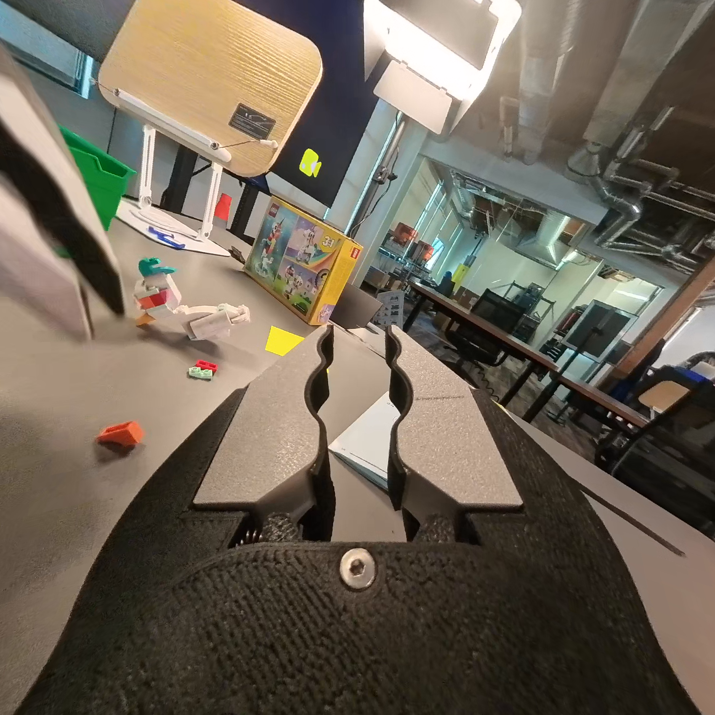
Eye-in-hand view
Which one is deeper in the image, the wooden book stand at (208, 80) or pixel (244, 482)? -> wooden book stand at (208, 80)
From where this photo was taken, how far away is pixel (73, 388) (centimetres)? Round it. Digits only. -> 18
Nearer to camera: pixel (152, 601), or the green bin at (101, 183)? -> pixel (152, 601)
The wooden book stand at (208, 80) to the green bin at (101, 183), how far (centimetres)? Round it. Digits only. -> 35
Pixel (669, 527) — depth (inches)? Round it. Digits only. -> 18
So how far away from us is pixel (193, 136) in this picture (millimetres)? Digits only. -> 475
